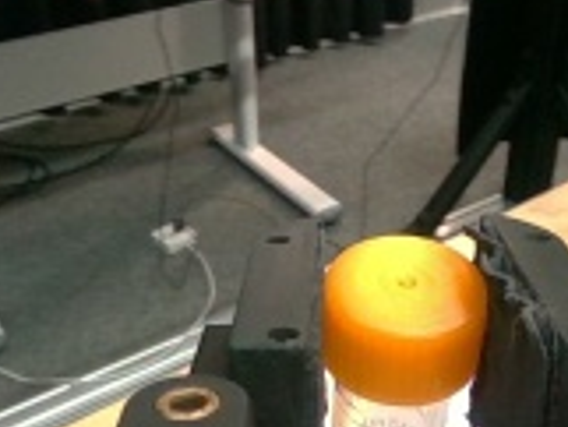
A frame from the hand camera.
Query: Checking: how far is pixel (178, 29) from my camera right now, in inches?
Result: Looks like 68.1 in.
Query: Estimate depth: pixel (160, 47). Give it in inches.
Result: Close to 68.0 in.
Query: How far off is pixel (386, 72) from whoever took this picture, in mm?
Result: Approximately 2411 mm.
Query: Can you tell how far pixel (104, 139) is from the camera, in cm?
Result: 204.0 cm, roughly.
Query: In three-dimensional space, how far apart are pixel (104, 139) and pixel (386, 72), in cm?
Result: Estimated: 90.4 cm.
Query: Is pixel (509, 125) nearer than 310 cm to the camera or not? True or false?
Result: True
